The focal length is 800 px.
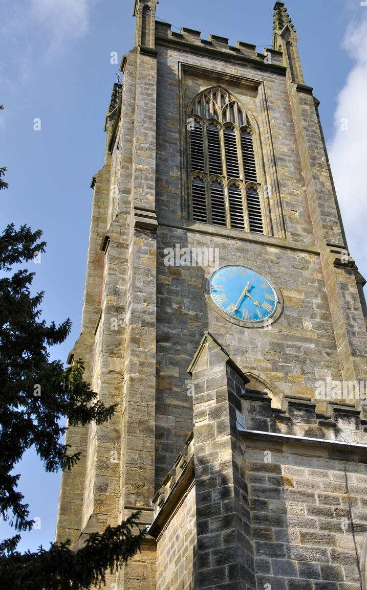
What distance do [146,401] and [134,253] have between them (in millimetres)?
4223

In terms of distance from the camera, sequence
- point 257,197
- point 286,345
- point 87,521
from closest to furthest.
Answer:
point 87,521 → point 286,345 → point 257,197

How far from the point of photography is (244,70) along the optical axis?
87.6ft

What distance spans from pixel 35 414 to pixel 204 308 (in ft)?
28.4

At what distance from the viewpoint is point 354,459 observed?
10492mm

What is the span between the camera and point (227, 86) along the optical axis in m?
26.0

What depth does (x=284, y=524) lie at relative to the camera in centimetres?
960

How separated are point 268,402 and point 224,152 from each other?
14.3 metres

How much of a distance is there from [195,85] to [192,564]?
18126 millimetres

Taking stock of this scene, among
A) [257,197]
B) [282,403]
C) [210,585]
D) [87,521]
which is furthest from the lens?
[257,197]

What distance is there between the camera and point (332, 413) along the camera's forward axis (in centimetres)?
1088

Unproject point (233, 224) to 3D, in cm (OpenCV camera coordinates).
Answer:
(137, -194, 2177)

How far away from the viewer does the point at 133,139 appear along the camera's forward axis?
21931mm

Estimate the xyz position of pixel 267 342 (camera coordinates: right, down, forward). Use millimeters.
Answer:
(1923, 1084, 18267)

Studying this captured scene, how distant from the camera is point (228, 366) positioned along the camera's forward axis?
10.7 meters

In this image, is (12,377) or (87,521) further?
(87,521)

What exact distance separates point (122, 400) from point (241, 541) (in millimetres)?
7086

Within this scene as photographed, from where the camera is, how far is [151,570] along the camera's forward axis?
1269cm

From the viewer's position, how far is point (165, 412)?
15.8 m

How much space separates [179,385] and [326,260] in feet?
20.8

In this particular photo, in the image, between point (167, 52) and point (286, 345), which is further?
point (167, 52)

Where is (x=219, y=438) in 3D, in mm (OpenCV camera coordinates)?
(455, 1802, 10004)

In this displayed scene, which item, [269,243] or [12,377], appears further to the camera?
[269,243]
